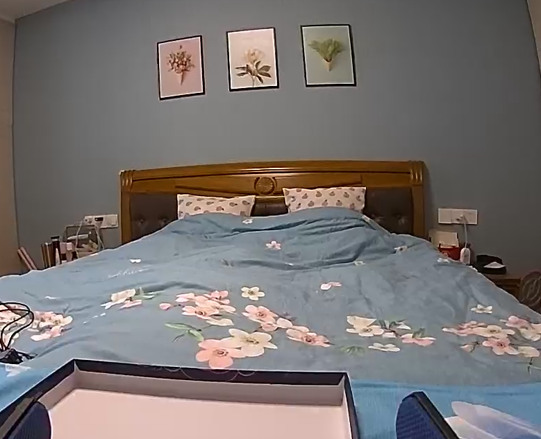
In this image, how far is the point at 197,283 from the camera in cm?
104.4

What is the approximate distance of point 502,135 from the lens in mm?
2291

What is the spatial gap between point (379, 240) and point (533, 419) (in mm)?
1637

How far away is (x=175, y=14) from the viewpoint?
2503mm

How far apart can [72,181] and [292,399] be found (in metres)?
2.698

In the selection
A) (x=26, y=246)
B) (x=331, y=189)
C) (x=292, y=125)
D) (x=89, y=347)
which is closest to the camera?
(x=89, y=347)

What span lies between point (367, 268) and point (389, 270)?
0.083m

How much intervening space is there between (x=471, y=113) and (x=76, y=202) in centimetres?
258.5

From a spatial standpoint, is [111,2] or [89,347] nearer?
[89,347]

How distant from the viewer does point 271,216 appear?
2243 mm

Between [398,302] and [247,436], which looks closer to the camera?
[247,436]

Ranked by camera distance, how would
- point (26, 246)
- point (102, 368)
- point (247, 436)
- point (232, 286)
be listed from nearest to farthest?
point (247, 436) → point (102, 368) → point (232, 286) → point (26, 246)

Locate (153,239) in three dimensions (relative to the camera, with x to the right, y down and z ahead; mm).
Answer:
(-569, 92, 2022)

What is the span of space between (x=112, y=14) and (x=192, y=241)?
5.901ft

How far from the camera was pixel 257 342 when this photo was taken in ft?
2.296

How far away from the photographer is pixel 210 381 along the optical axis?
1.323ft

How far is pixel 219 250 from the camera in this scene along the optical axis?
66.17 inches

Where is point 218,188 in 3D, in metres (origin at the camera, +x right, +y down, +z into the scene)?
(-0.296, -0.177, 2.439)

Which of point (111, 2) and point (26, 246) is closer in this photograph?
point (111, 2)

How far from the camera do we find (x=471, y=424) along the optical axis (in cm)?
33.0

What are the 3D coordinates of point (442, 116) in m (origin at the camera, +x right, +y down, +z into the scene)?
(1.020, -0.628, 2.338)

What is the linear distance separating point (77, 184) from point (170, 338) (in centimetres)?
233.5

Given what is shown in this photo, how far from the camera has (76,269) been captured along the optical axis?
4.694ft
